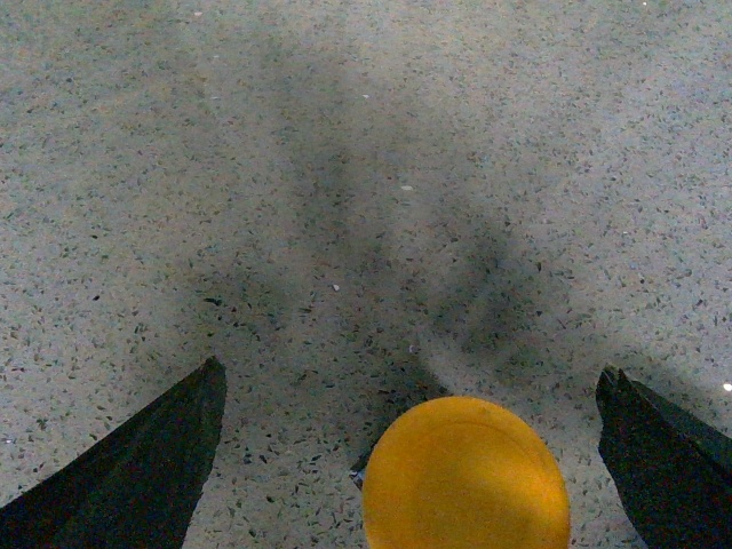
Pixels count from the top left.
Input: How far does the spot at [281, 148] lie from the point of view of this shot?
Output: 21.0 centimeters
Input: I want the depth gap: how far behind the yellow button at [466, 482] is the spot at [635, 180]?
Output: 13.0 centimeters
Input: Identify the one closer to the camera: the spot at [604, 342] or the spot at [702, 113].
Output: the spot at [604, 342]
